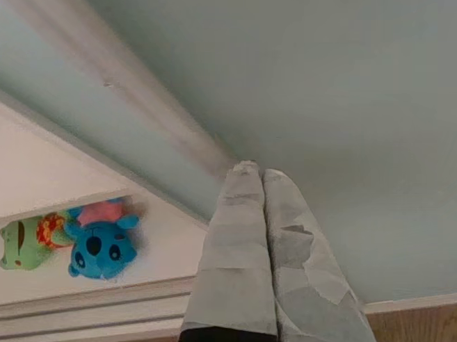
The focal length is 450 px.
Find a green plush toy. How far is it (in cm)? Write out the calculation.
Pixel: (34, 235)
Edge pixels: (4, 249), (67, 236)
Apparent size = sqrt((67 - 4)^2 + (249 - 236)^2) = 64 px
Actual size: about 14.2 cm
Depth = focal length * actual size / apparent size = 450 * 14.2 / 64 = 99.8 cm
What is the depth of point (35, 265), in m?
0.959
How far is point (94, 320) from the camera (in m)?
0.943
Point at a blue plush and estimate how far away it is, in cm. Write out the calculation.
Pixel: (101, 254)
Edge pixels: (72, 249), (133, 245)
Apparent size = sqrt((133 - 72)^2 + (249 - 245)^2) = 61 px
Actual size: about 11.8 cm
Depth = focal length * actual size / apparent size = 450 * 11.8 / 61 = 87.0 cm
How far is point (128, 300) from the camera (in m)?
0.928
